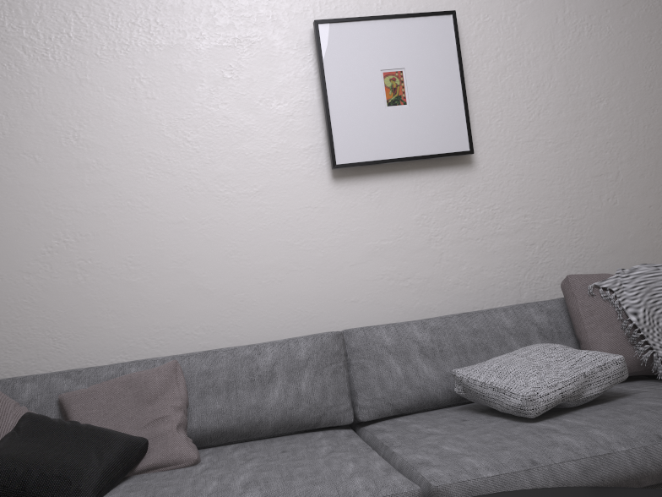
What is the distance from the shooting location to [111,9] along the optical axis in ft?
9.25

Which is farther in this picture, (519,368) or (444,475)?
(519,368)

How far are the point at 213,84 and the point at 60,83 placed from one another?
0.56 m

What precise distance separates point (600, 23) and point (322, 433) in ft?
6.81

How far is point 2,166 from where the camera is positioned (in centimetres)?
272

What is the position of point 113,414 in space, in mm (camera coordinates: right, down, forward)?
(-678, 517, 2317)

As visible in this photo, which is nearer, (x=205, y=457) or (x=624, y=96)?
(x=205, y=457)

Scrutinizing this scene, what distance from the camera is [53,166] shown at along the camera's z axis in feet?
9.05

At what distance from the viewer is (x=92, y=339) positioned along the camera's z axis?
9.04ft

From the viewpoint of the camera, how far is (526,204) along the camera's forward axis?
3087 mm

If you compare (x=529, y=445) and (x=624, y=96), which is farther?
(x=624, y=96)

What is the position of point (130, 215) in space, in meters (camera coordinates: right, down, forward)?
(-0.75, -0.12, 2.80)

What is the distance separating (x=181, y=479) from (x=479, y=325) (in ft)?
3.98

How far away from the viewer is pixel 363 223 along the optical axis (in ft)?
9.71

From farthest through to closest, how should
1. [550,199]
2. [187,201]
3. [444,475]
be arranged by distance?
[550,199], [187,201], [444,475]

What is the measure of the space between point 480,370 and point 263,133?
1.23 m

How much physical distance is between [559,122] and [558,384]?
1354mm

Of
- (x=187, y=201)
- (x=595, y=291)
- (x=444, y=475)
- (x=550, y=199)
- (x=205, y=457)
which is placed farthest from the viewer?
(x=550, y=199)

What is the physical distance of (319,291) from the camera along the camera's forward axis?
2.92 m

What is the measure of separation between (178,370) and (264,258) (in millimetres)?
632

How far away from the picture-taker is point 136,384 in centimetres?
237

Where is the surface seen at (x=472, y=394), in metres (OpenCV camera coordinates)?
(0.45, 0.47, 2.39)

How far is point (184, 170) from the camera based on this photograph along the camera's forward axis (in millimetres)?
2843
